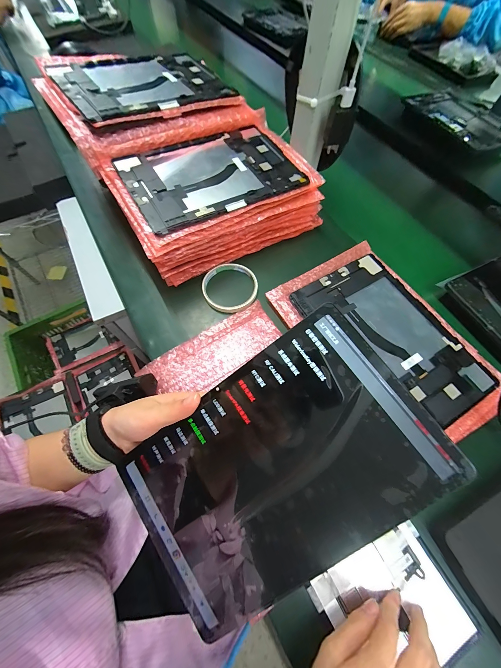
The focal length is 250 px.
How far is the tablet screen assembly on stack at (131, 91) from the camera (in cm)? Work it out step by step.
Endpoints: (45, 66), (241, 98)
Physical span: about 31.6 cm
Span in the image = sqrt((241 - 45)^2 + (98 - 66)^2) = 199 px
Distance from the camera = focal length * physical span / span in the image = 250 * 31.6 / 199 = 39.7 cm
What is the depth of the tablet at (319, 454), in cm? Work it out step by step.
Endpoints: (158, 554), (412, 395)
Physical span: about 25.0 cm
Span in the image = sqrt((412 - 158)^2 + (554 - 395)^2) = 300 px
Distance from the camera = focal length * physical span / span in the image = 250 * 25.0 / 300 = 20.8 cm
